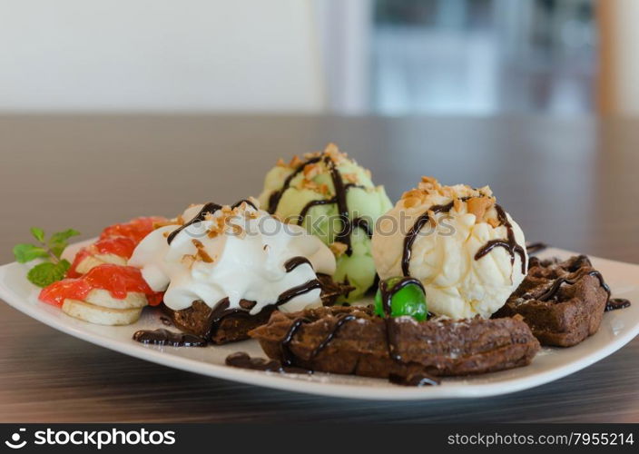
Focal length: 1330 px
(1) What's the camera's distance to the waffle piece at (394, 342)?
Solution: I'd say 0.431 m.
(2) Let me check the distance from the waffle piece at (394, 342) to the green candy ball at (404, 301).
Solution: roughly 0.031 m
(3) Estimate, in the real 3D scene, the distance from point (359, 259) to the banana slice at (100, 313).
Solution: I get 0.125 m.
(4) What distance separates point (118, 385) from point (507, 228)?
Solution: My estimate is 0.156 m.
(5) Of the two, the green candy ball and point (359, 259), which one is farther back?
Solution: Looks like point (359, 259).
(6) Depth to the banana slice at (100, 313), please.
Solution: Looks like 0.485 m.
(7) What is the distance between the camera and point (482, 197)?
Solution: Maybe 0.497 m.
